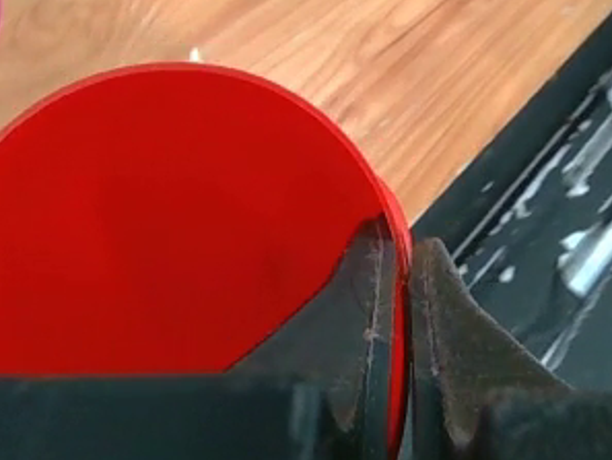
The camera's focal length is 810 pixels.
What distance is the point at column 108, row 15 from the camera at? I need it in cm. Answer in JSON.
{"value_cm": 33.9}
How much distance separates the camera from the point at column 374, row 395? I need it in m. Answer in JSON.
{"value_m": 0.079}
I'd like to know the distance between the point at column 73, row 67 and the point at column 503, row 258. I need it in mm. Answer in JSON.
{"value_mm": 215}
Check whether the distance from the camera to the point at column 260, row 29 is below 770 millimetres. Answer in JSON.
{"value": true}
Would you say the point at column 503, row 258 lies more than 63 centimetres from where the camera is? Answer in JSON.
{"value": false}
